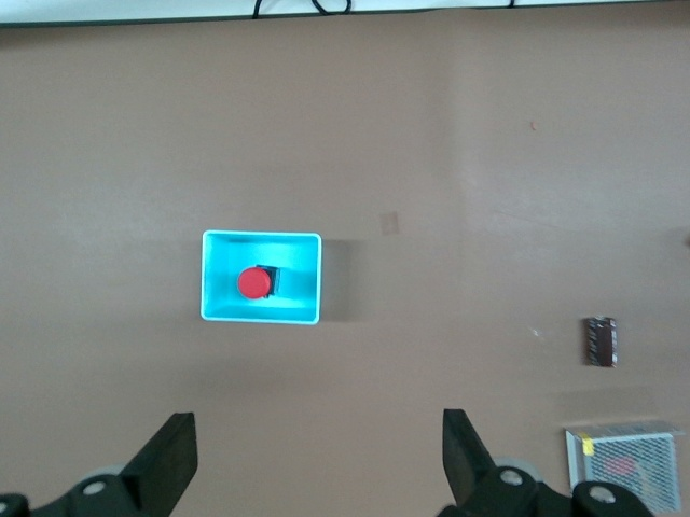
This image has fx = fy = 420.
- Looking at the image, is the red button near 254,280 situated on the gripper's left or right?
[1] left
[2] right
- 1
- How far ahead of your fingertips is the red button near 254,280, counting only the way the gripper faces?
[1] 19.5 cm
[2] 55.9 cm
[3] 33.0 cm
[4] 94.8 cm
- 3
